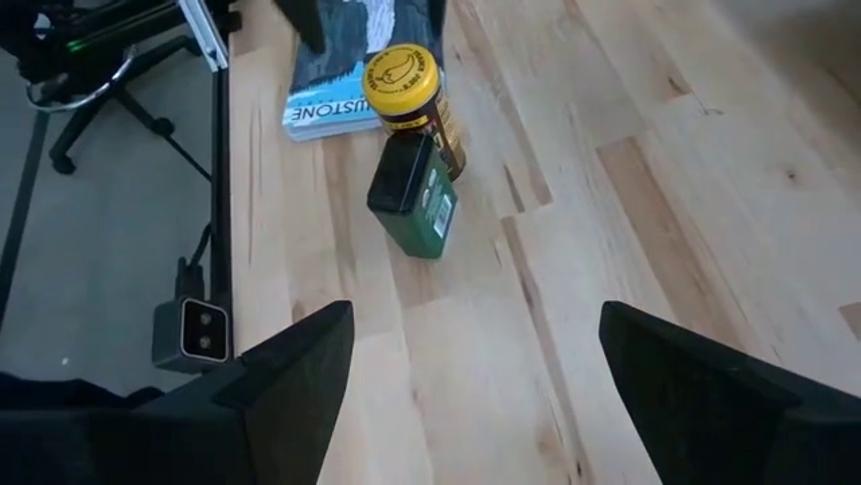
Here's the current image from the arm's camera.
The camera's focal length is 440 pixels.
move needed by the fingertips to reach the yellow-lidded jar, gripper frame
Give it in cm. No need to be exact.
Left by 3cm, up by 5cm and forward by 19cm
